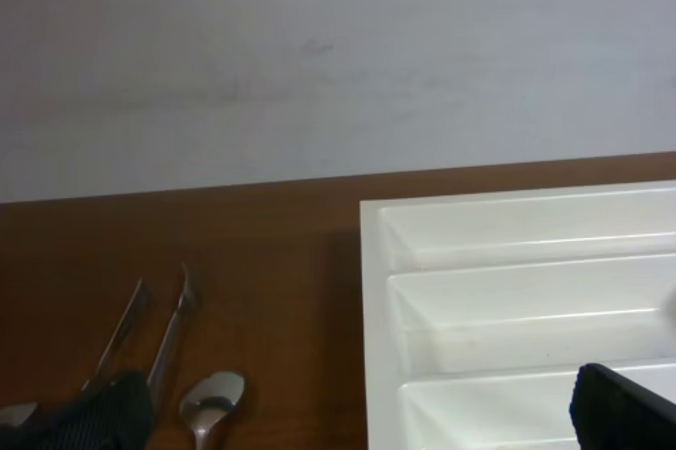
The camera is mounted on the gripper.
- tool-frame move to the spoon at pixel (212, 398): left: 10.4 centimeters, down: 16.4 centimeters, forward: 15.3 centimeters
